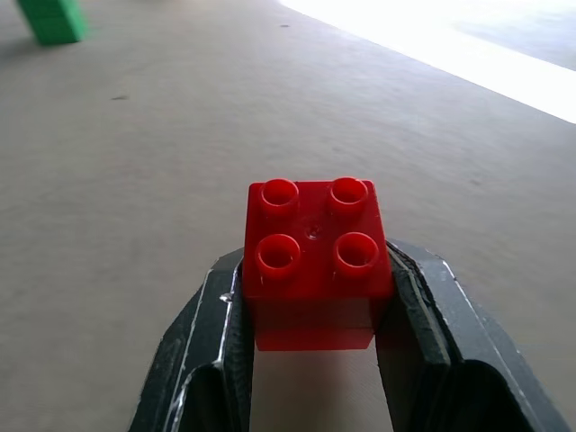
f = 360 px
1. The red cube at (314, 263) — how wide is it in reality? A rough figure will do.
Roughly 3 cm.
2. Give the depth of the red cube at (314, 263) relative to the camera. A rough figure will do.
The camera is 7 cm from the red cube at (314, 263).
